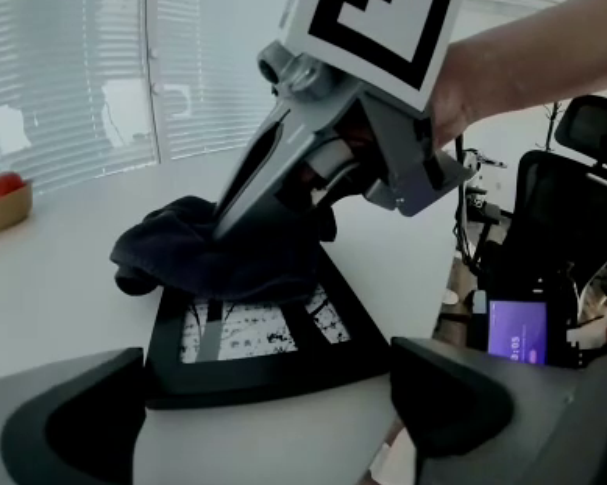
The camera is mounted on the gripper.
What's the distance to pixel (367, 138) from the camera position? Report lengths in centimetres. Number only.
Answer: 11.0
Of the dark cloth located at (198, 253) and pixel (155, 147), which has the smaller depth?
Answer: dark cloth located at (198, 253)
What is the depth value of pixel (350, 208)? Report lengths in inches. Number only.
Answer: 11.7
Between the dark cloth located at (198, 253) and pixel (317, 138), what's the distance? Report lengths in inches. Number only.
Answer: 3.8
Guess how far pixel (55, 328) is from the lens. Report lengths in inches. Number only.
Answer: 3.8
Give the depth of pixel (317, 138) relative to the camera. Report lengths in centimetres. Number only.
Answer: 10.3
